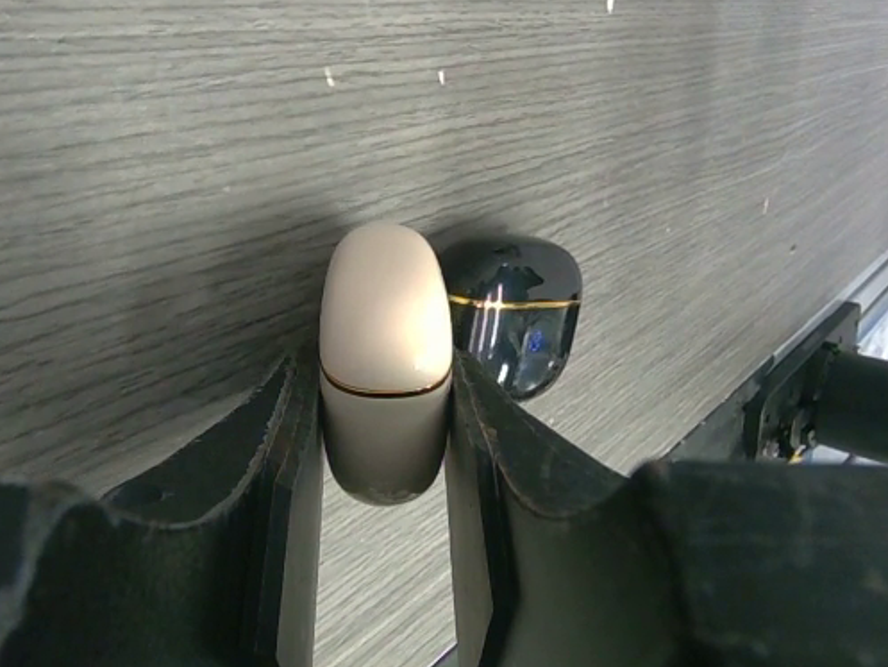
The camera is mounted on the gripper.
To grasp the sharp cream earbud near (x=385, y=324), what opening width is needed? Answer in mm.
22
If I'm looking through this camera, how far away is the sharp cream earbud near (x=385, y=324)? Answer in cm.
11.3
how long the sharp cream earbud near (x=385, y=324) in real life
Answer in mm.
49
